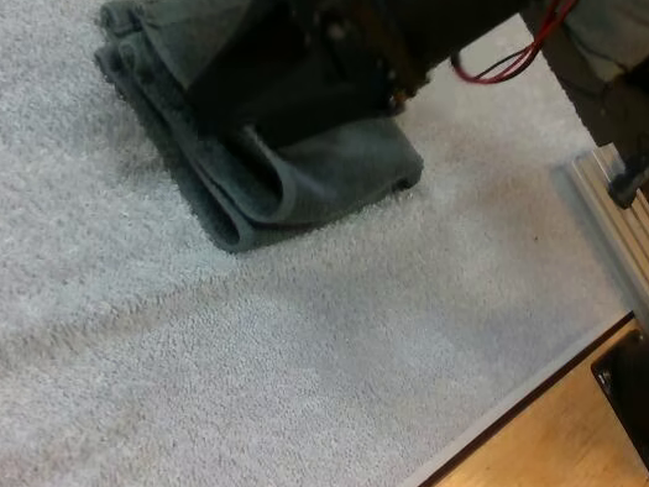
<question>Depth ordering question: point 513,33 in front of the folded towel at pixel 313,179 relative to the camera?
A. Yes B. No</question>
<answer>B</answer>
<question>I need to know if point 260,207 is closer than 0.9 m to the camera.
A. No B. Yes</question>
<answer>B</answer>
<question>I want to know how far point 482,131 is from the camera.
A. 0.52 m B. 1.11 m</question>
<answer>A</answer>
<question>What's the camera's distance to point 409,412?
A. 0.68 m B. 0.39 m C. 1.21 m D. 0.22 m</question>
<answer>B</answer>
